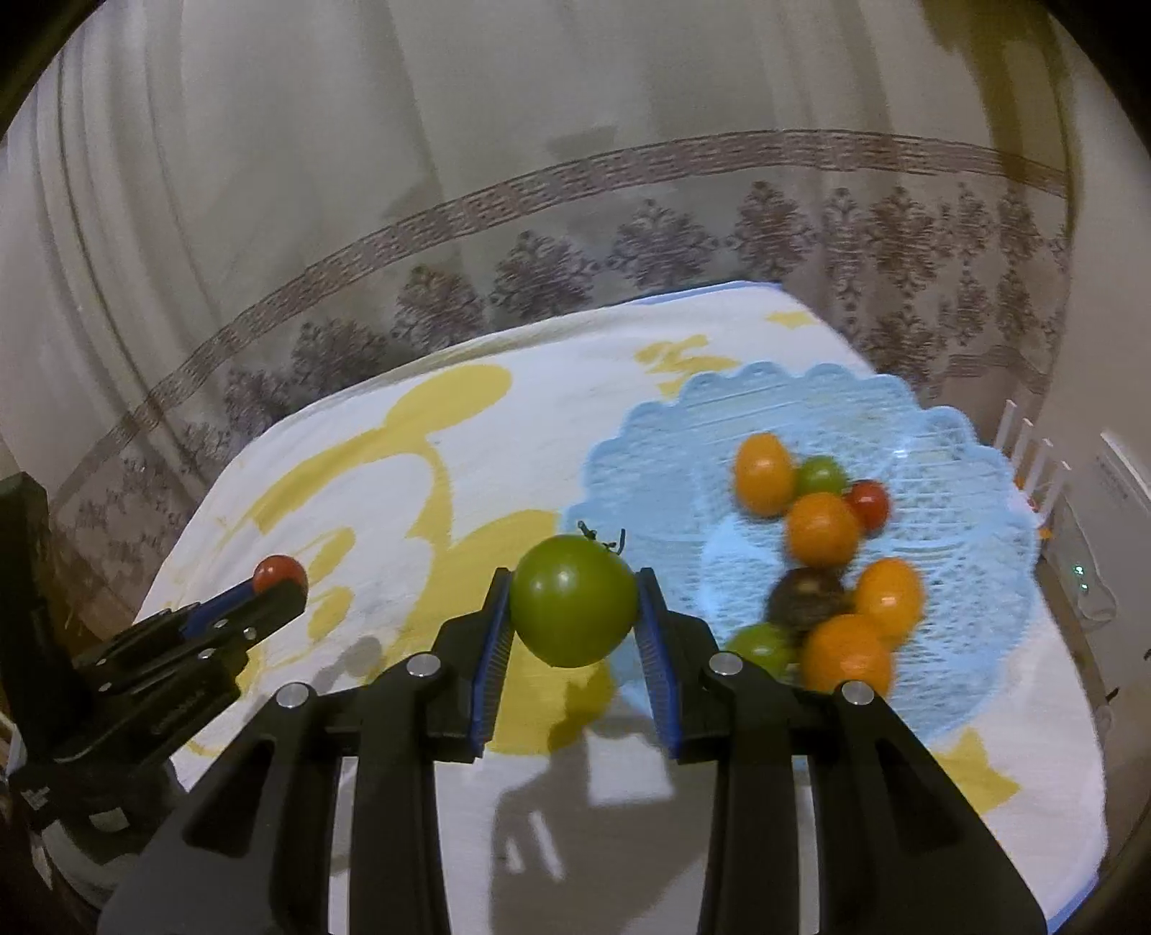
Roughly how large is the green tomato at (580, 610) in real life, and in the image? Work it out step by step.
Real size: about 3.4 cm
Edge pixels: (529, 550), (614, 649)
Size in pixels = sqrt((614 - 529)^2 + (649 - 550)^2) = 130 px
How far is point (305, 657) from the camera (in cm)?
24.6
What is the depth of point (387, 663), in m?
0.231
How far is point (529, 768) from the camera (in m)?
0.166
